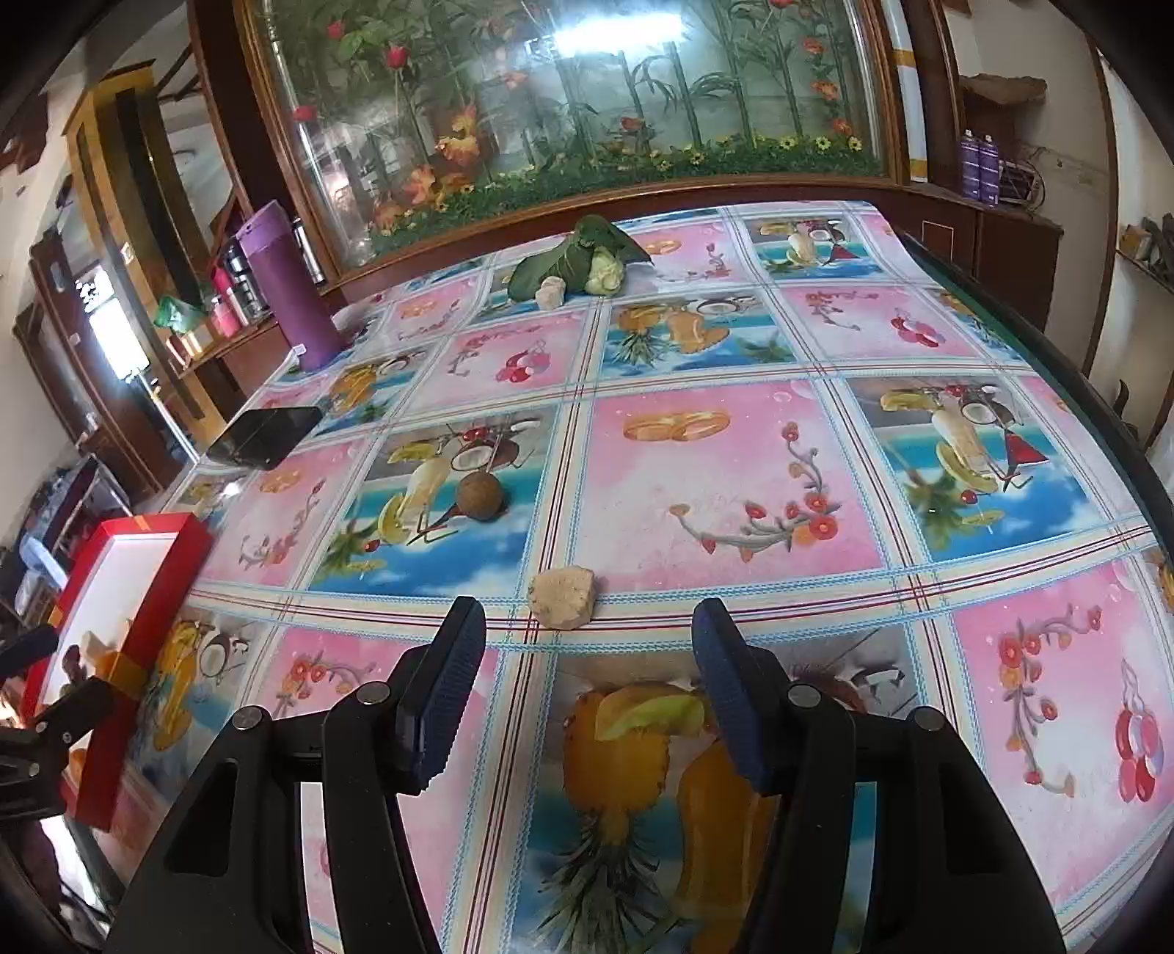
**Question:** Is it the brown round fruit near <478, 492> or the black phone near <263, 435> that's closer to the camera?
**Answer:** The brown round fruit, by the look of it.

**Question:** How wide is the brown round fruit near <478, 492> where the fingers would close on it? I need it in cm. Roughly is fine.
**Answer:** I'd put it at 2 centimetres.

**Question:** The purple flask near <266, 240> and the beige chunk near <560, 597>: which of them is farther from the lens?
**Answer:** The purple flask, I'd say.

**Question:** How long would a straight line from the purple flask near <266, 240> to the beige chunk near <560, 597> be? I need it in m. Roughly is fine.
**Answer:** It comes to 0.52 metres.

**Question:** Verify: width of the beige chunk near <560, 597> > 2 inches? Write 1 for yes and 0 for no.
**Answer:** 0

